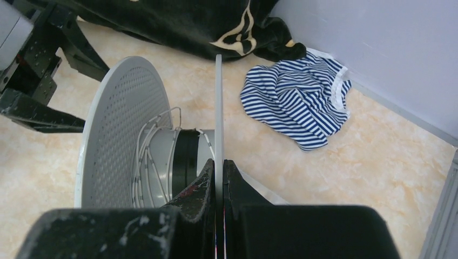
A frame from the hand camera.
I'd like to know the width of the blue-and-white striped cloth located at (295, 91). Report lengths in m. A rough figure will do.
Around 0.22 m.

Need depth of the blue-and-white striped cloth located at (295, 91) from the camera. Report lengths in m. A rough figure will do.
Around 0.49 m.

